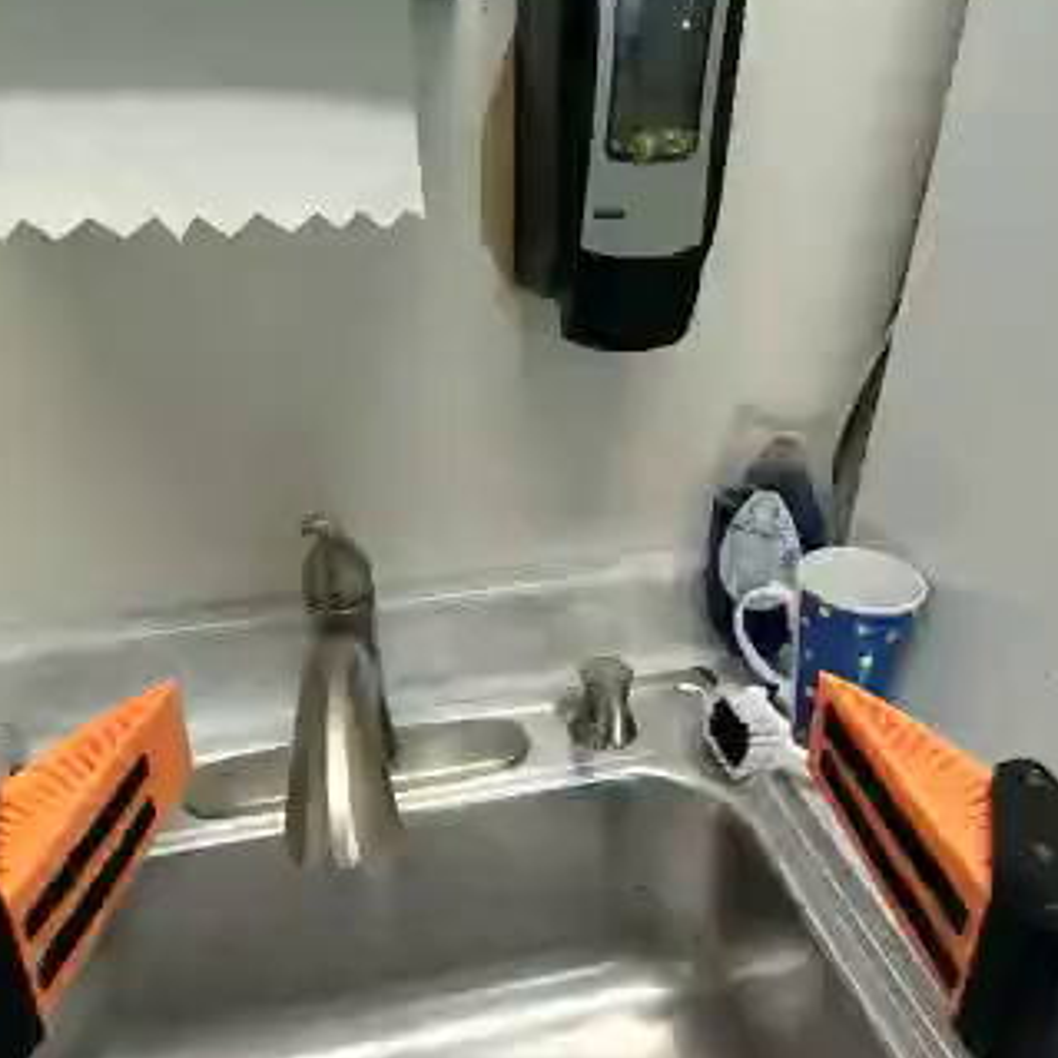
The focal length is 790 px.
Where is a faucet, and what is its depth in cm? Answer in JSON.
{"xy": [339, 797], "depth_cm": 34.8}
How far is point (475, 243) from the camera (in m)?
0.556
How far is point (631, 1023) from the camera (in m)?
0.629
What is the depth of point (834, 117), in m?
0.556
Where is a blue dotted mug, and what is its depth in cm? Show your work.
Position in the image: (854, 598)
Endpoints: (760, 679), (920, 578)
Span in pixels = sqrt((920 - 760)^2 + (679 - 578)^2) = 189 px
True span ≈ 14.1 cm
Distance from the camera = focal length * true span / span in pixels = 790 * 14.1 / 189 = 58.9 cm
